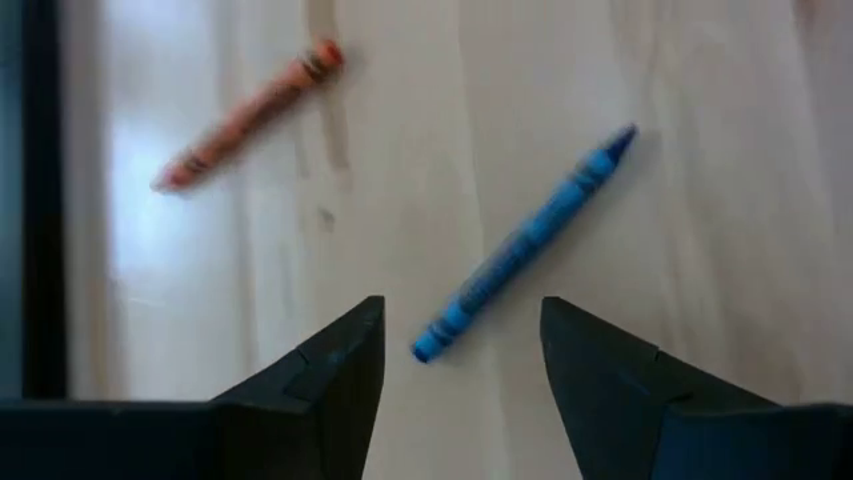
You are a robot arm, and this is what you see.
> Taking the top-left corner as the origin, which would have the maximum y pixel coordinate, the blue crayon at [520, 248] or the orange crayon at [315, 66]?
the blue crayon
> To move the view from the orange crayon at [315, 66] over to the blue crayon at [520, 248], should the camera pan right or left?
right
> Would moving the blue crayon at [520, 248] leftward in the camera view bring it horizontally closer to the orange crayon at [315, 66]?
yes
